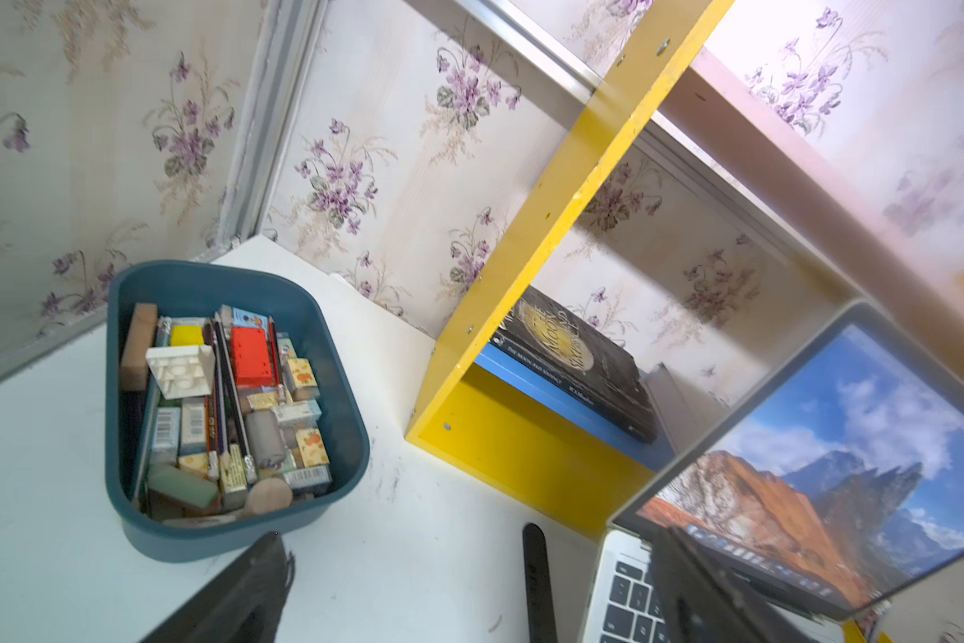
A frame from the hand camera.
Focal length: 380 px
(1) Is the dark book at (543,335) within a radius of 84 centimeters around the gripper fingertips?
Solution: yes
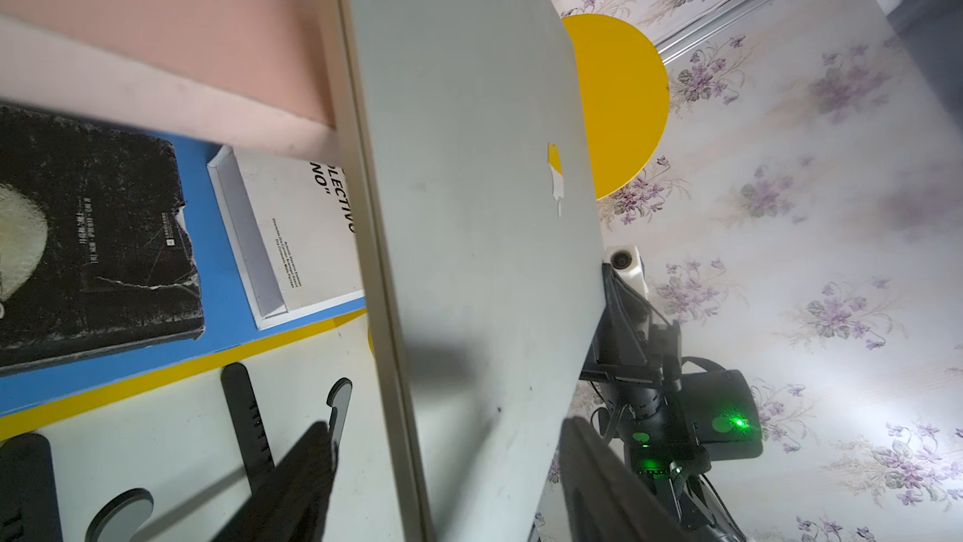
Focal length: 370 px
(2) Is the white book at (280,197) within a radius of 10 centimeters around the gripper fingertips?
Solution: no
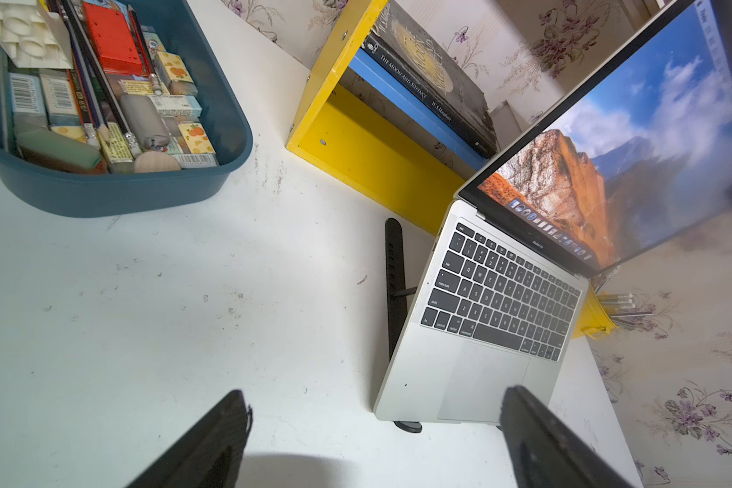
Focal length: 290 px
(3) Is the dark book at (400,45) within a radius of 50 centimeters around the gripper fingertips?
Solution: yes
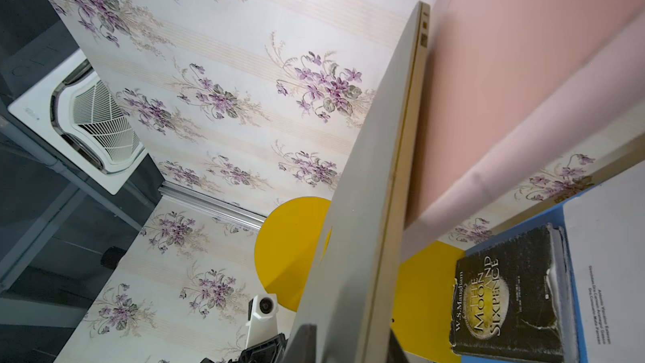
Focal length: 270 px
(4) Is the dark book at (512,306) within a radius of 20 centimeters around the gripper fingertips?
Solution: no
